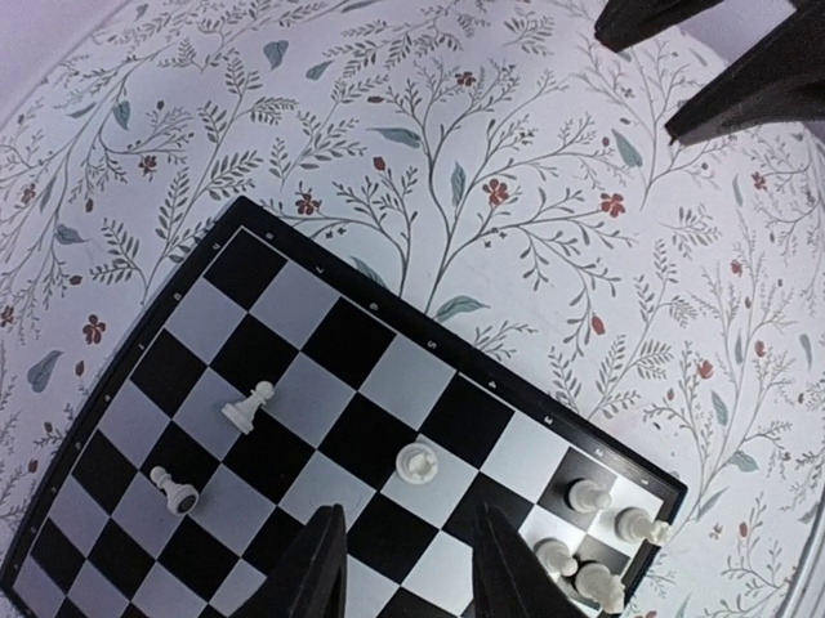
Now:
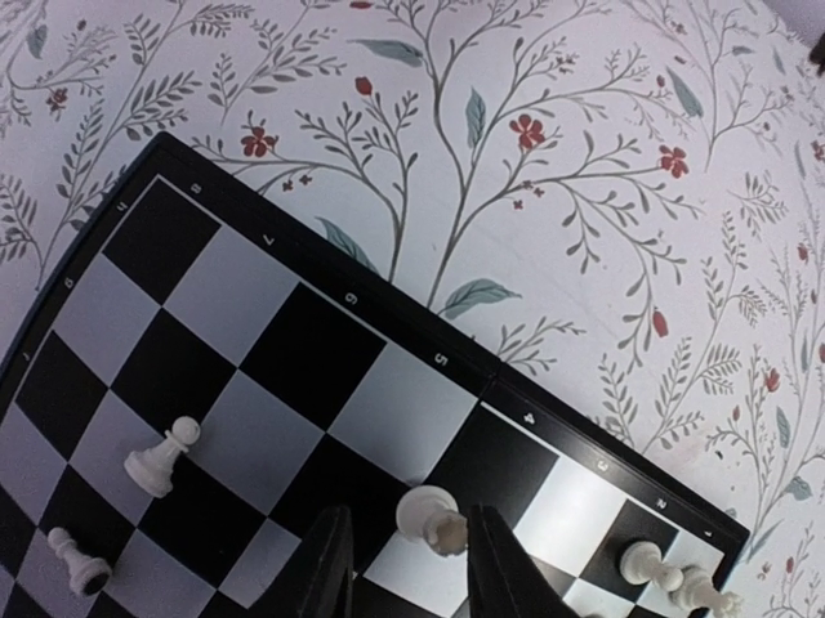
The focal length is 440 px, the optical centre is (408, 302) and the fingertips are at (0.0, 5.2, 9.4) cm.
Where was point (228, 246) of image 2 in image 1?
[293, 274]
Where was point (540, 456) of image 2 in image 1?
[501, 411]
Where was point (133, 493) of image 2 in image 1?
[221, 437]
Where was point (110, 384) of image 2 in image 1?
[209, 363]
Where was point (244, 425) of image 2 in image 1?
[302, 388]
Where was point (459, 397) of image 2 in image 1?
[444, 369]
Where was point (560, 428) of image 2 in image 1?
[515, 392]
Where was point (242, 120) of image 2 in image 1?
[295, 188]
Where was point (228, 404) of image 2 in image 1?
[292, 374]
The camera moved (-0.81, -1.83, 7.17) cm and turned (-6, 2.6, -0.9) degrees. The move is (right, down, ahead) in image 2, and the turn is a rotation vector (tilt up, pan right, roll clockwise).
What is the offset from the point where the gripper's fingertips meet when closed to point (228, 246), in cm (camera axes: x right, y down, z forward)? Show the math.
Same point in image 1: (293, 274)
Lens distortion: too large to triangulate
Estimated depth ≈ 12.6 cm
Right of the camera ≈ -5.5 cm
Down from the camera ≈ -1.7 cm
Offset = (right, down, depth) - fingertips = (-5.5, -1.7, 12.6) - (0.0, 5.2, 9.4) = (-5.5, -6.9, 3.2) cm
If I closed now, would that point be between the fingertips? no
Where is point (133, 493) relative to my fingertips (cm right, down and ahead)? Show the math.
Same point in image 1: (221, 437)
Lens distortion: too large to triangulate
Estimated depth ≈ 10.9 cm
Right of the camera ≈ -8.5 cm
Down from the camera ≈ 5.9 cm
Offset = (right, down, depth) - fingertips = (-8.5, 5.9, 10.9) - (0.0, 5.2, 9.4) = (-8.5, 0.7, 1.5) cm
If I closed now, would that point be between the fingertips? no
